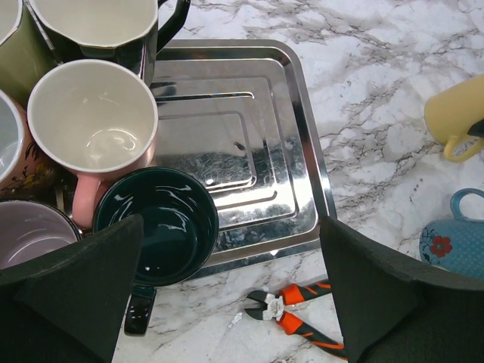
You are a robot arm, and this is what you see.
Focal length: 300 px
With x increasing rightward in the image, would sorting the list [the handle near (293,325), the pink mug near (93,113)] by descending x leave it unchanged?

Yes.

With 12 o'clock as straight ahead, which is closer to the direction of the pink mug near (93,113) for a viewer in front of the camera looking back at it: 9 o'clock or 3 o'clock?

3 o'clock.

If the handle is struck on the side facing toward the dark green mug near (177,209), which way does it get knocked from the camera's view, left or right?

Right.

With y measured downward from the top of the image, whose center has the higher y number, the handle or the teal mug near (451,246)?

The handle.

